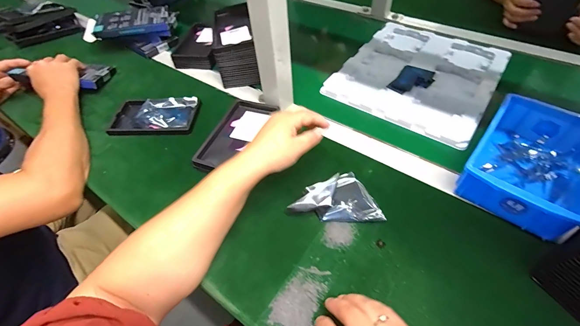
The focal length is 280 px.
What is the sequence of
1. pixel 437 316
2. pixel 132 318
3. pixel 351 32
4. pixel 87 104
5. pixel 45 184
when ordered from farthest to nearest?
pixel 351 32 > pixel 87 104 > pixel 45 184 > pixel 437 316 > pixel 132 318

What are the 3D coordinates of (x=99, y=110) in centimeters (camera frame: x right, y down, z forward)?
(-39.4, -10.9, 57.2)

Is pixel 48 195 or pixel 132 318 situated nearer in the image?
pixel 132 318

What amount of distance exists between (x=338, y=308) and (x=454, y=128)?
371 millimetres

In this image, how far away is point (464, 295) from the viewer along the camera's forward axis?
12.85 inches

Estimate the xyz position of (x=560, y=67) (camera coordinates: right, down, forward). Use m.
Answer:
(0.582, -0.206, 0.596)

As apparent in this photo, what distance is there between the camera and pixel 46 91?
525 mm

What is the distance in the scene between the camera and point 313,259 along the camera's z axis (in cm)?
35.3

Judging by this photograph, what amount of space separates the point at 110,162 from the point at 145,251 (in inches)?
10.41

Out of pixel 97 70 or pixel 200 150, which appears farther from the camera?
pixel 97 70

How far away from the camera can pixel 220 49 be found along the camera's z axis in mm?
520

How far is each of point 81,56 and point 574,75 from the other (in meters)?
1.18

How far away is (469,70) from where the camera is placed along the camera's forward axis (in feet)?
1.86

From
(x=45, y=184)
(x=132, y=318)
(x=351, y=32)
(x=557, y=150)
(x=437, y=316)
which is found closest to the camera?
(x=132, y=318)

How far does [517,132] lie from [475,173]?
184mm

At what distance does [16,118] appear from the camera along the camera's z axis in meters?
0.59

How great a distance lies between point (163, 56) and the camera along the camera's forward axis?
0.71 meters

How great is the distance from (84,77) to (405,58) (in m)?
0.69

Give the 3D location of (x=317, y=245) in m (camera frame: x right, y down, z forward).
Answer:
(0.037, 0.109, 0.364)

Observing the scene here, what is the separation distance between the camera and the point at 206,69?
65.0 cm

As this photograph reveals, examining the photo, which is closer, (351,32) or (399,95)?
(399,95)

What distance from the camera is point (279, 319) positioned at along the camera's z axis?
312mm

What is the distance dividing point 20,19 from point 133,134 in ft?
1.98
